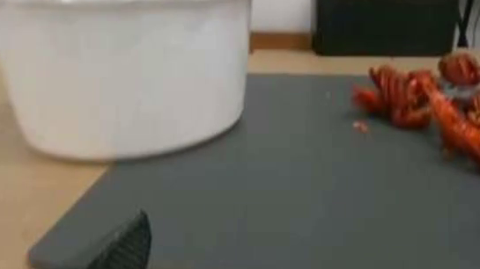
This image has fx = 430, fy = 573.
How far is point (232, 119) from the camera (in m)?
0.364
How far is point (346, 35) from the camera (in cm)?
67.8
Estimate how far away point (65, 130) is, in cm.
30.8
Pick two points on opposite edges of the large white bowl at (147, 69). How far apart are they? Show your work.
Physical span ≈ 18.1 cm
Opposite edges: (2, 74), (246, 66)
Span in pixels = sqrt((246 - 2)^2 + (74 - 66)^2) = 244 px
